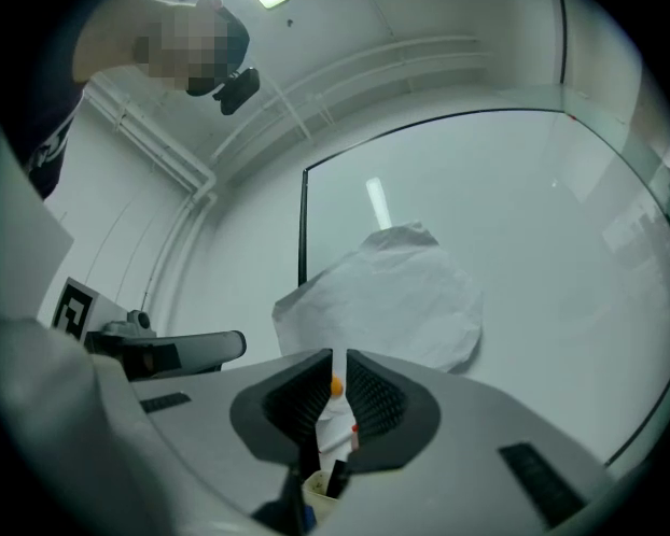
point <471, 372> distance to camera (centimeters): 13.7
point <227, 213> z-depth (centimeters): 179.5
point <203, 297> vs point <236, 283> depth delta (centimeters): 16.4
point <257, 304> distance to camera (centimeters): 83.5
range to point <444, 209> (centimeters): 23.5
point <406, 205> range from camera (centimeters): 27.2
